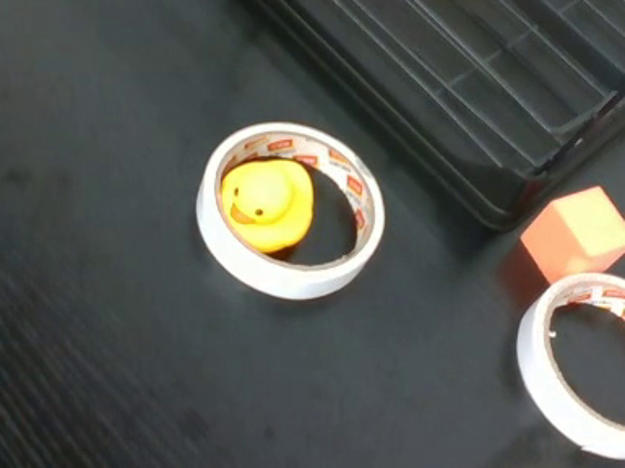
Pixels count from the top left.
The Euclidean distance from the spot at pixel 219,49 to the tape roll at 607,342 measures 261 mm.
The range from the camera to the spot at pixel 513,95 is 569 mm.
From where the picture was taken, the tape roll at 607,342 is about 519 mm away.
The image puts the spot at pixel 596,455 at a depth of 479 mm.
distance from the spot at pixel 486,70 to the spot at pixel 359,324 is roughly 184 mm
The depth of the spot at pixel 8,13 is 510 mm.
The spot at pixel 409,288 has a depth from the camera of 499 mm.
The depth at the spot at pixel 486,70 is 571 mm.
